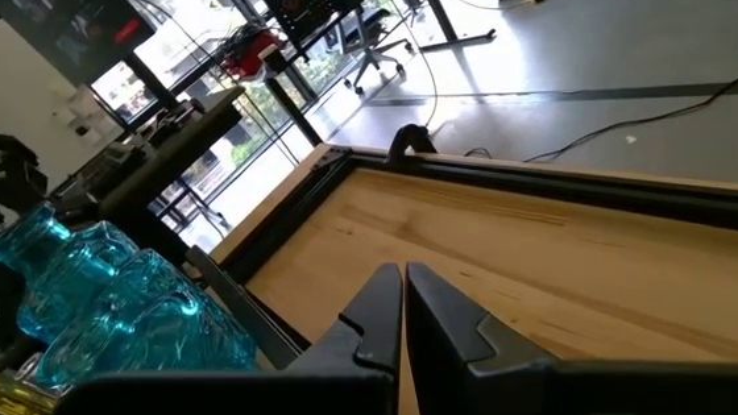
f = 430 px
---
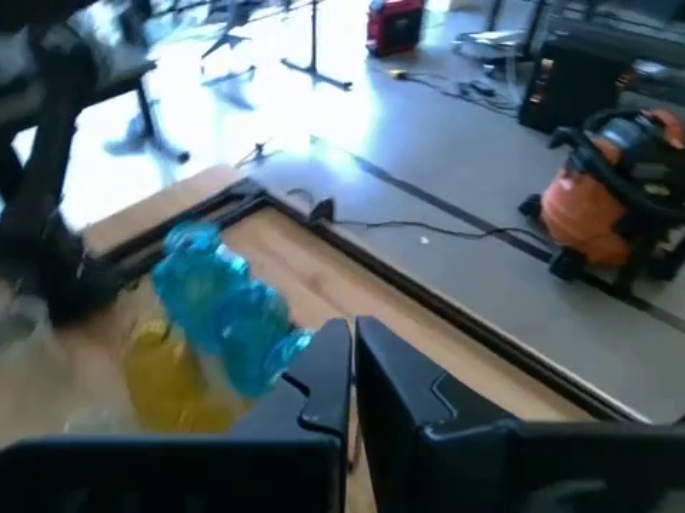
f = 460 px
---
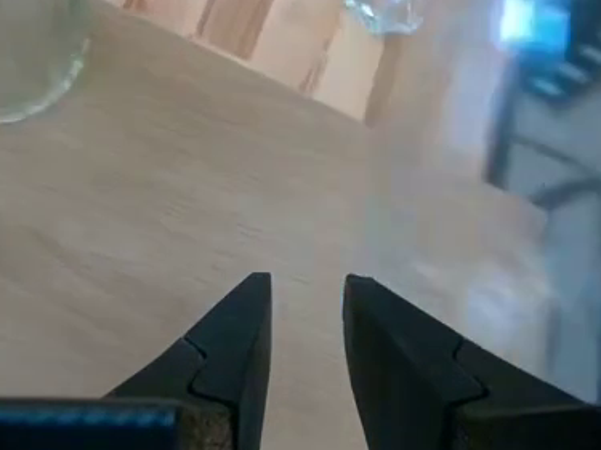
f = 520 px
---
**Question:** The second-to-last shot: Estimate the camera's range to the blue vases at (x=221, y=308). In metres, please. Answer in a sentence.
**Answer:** Judging by eye, the blue vases at (x=221, y=308) are 0.38 meters from the camera.

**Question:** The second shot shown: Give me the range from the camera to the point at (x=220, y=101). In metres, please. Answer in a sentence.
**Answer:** The distance from the camera to the point at (x=220, y=101) is 3.09 meters.

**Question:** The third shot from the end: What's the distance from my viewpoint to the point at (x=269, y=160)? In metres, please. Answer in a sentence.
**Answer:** Relative to the camera, the point at (x=269, y=160) sits at a depth of 3.42 meters.

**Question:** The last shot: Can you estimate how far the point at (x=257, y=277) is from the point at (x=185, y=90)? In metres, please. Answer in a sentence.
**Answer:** The distance of the point at (x=185, y=90) from the point at (x=257, y=277) is about 0.08 meters.

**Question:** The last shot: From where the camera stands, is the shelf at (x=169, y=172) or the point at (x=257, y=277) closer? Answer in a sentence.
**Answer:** Of the shelf at (x=169, y=172) and the point at (x=257, y=277), the camera is closer to the point at (x=257, y=277).

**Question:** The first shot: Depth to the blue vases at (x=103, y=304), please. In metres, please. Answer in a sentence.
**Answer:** Seen from the camera, the blue vases at (x=103, y=304) lie at a depth of 0.17 meters.

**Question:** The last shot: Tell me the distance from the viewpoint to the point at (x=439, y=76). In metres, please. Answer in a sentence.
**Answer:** The estimated depth of the point at (x=439, y=76) from the camera is 0.40 meters.

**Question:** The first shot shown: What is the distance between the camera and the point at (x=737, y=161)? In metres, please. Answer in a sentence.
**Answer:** The camera sees the point at (x=737, y=161) at a depth of 1.31 meters.

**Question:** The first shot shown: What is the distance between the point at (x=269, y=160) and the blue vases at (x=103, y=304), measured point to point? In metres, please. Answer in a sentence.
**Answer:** The real-world distance between the point at (x=269, y=160) and the blue vases at (x=103, y=304) is approximately 3.35 meters.

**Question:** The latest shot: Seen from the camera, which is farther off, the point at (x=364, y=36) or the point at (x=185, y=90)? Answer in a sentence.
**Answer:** Measured from the camera, the farther of the point at (x=364, y=36) and the point at (x=185, y=90) is the point at (x=364, y=36).

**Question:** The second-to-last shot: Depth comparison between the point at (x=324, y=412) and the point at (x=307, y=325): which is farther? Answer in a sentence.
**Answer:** Of the point at (x=324, y=412) and the point at (x=307, y=325), the more distant from the viewpoint is the point at (x=307, y=325).

